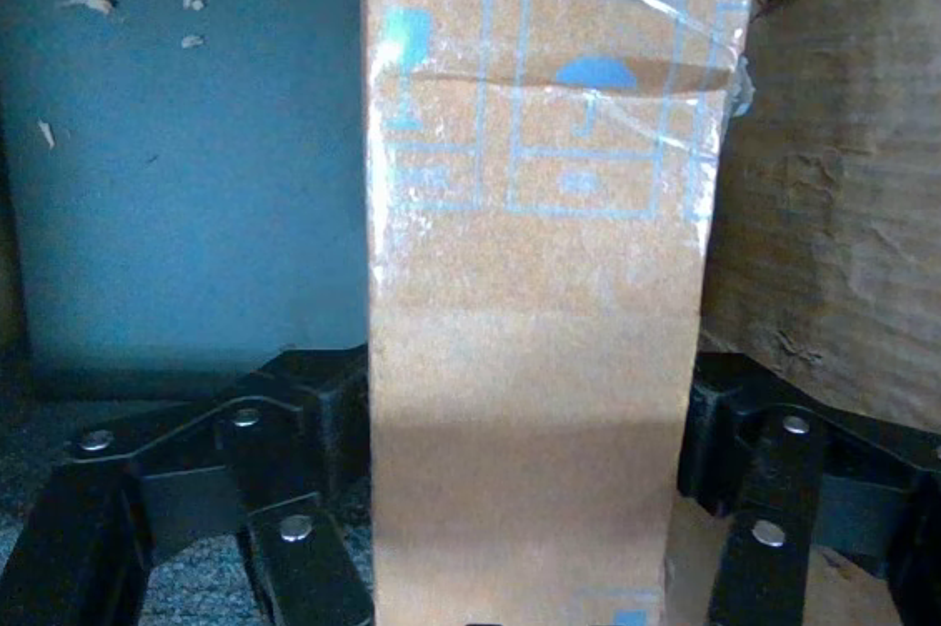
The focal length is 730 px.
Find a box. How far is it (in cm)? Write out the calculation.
Pixel: (542, 308)
Edge pixels: (370, 264), (703, 264)
Size in the image = 703 − 370 = 333 px
Actual size ≈ 5.3 cm
Depth = focal length × actual size ÷ size in the image = 730 × 5.3 ÷ 333 = 11.6 cm
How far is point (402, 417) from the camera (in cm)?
12.1
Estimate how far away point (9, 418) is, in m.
0.27
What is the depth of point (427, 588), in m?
0.13
